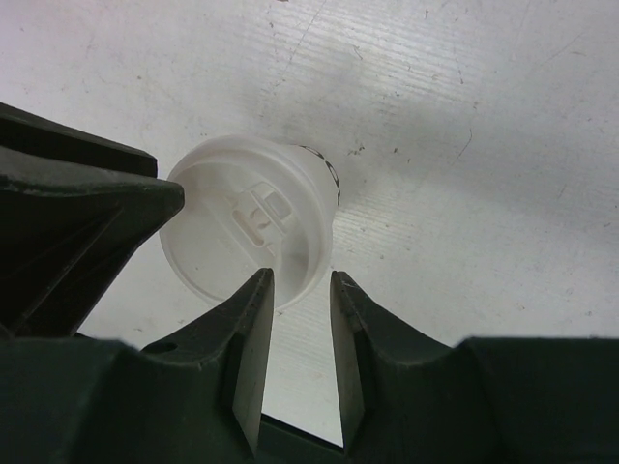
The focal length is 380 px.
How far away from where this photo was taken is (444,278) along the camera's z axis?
0.924ft

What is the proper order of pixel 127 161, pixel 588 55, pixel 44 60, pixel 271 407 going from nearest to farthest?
pixel 127 161 < pixel 588 55 < pixel 44 60 < pixel 271 407

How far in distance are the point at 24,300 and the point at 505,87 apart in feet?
0.86

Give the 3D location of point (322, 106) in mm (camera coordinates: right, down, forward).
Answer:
(11, -87, 266)

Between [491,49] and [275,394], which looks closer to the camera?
[491,49]

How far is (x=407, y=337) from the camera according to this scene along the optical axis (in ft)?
0.27

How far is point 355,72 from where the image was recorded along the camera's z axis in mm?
254

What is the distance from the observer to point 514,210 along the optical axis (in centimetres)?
25.5

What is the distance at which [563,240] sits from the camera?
25.3cm

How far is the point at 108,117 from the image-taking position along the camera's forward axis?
1.015ft

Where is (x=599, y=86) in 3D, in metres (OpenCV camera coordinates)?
(0.172, -0.085, 0.222)

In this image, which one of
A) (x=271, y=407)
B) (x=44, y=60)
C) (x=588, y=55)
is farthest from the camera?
(x=271, y=407)

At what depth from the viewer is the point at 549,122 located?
0.23 meters

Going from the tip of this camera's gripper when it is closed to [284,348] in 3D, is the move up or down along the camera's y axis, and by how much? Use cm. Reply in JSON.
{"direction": "down", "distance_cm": 8.6}

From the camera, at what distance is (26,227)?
3.93 inches

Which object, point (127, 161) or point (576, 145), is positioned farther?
point (576, 145)

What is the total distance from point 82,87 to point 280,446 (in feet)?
1.22

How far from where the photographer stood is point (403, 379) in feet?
0.15

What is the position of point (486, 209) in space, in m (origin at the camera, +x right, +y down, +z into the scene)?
(0.122, -0.015, 0.259)

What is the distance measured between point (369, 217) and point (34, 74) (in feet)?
0.99

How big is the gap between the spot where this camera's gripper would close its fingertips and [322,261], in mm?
28

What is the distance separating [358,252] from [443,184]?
0.261ft

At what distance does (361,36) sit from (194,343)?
9.17 inches

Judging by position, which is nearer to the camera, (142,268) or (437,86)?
(437,86)

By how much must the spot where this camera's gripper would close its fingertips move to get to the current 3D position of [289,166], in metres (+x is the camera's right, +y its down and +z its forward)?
(-0.005, -0.046, 0.014)

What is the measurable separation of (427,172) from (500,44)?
0.09 meters

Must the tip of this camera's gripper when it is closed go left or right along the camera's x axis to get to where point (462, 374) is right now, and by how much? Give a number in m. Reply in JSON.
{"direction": "right", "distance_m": 0.017}
